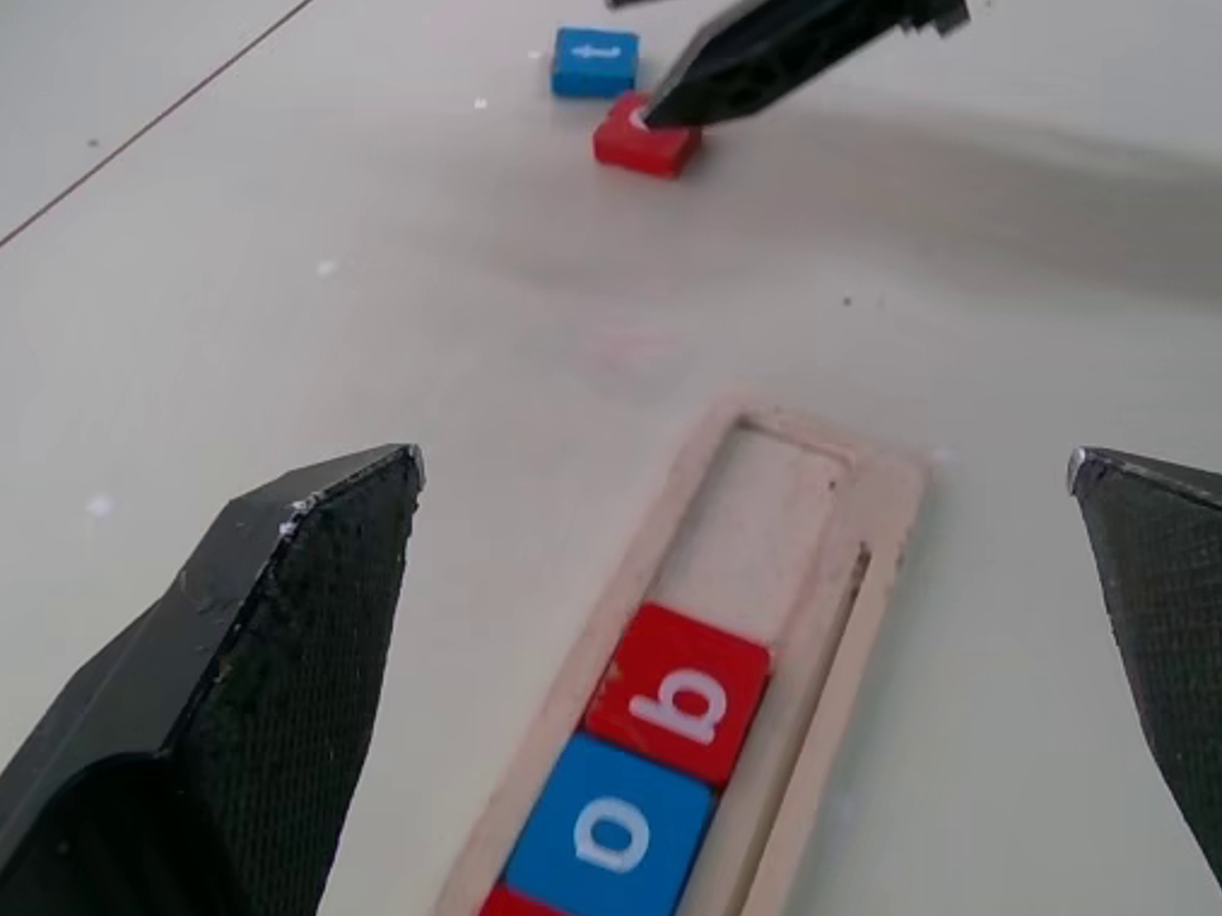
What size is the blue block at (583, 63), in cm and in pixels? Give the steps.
Real size ≈ 3.0 cm
Opposite edges: (553, 62), (637, 67)
Size in the image = √((637 − 553)² + (67 − 62)²) = 84 px
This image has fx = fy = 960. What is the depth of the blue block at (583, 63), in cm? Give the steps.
Distance from the camera = focal length × real size ÷ size in the image = 960 × 3.0 ÷ 84 = 34.3 cm
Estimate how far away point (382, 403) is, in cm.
25.3
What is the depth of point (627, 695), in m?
0.195
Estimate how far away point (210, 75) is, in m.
0.345
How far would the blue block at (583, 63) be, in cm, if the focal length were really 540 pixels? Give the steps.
Distance from the camera = focal length × real size ÷ size in the image = 540 × 3.0 ÷ 84 = 19.3 cm
